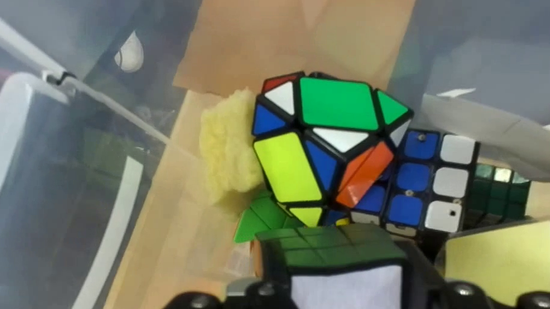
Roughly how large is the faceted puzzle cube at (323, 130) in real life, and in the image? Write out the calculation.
Physical span ≈ 7.0 cm
Endpoints: (286, 208), (347, 81)
Span in the image = √((347 - 286)² + (208 - 81)²) = 141 px
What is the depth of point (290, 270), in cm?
15.5
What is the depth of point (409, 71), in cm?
21.4
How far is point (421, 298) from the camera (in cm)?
13.9
